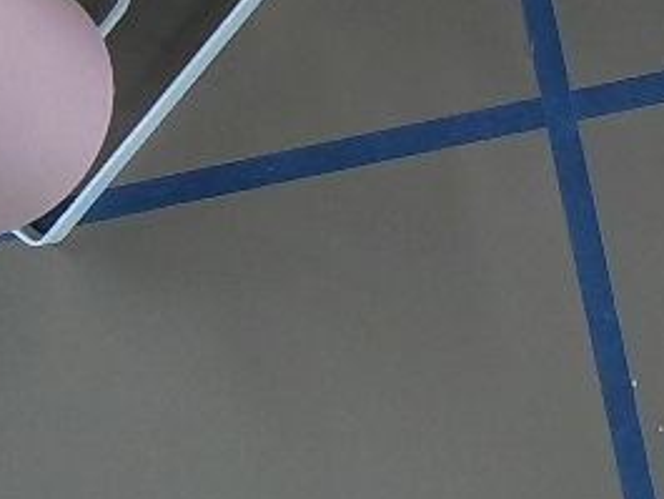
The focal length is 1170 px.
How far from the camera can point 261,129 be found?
379 millimetres

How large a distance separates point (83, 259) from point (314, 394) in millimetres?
87

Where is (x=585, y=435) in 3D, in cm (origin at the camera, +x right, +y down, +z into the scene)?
(8.1, 5.9, 36.9)

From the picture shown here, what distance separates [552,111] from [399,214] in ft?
0.193

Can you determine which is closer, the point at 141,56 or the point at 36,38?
the point at 36,38

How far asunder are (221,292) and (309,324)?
0.030 meters

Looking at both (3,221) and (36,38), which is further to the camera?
(3,221)

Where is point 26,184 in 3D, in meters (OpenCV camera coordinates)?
(-0.078, -0.017, 0.307)

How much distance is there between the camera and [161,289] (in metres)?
0.386

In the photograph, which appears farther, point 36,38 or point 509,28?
point 509,28

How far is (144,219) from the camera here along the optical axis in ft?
1.265

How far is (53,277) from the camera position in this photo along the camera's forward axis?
391mm

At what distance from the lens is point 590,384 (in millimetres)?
368

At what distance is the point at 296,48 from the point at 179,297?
0.089 m

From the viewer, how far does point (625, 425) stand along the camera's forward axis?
36.7cm

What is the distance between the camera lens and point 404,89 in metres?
0.372

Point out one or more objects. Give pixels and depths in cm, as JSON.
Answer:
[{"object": "cup rack", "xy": [204, 61], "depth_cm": 37.6}]

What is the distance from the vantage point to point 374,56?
1.222ft
